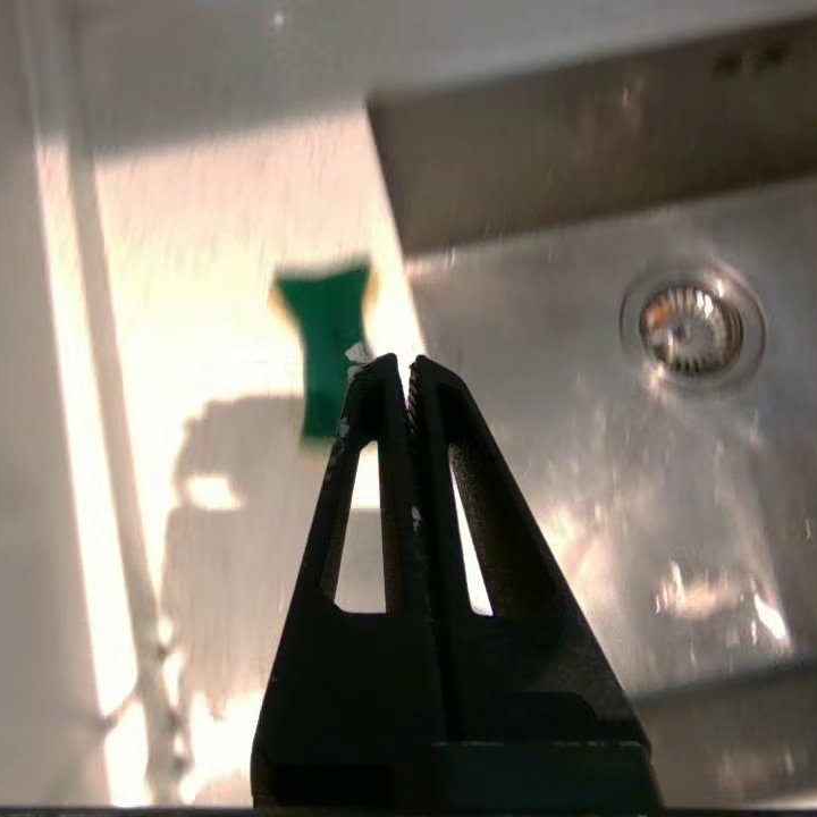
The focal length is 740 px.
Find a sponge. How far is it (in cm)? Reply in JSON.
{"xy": [322, 298], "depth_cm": 38.0}
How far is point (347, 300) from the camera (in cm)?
37.9
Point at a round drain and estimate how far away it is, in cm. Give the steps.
Location: (690, 327)
Endpoints: (621, 324), (763, 324)
Apparent span = 763 - 621 = 142 px
Actual span ≈ 11.6 cm
Depth = focal length * actual span / apparent span = 740 * 11.6 / 142 = 60.5 cm
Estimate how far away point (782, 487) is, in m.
0.569
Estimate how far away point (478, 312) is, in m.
0.625
